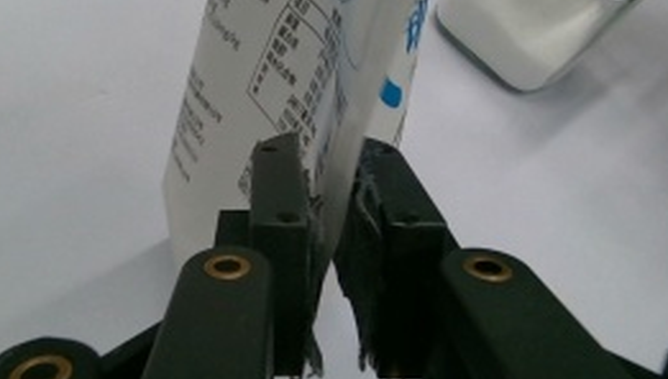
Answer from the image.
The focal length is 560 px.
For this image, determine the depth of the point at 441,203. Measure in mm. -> 237 millimetres
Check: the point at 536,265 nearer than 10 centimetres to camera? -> nope
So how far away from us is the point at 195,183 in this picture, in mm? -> 152 millimetres
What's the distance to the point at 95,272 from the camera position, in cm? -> 17.0 centimetres
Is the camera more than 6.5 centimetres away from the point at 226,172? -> yep
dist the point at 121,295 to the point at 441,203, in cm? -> 13.3 centimetres
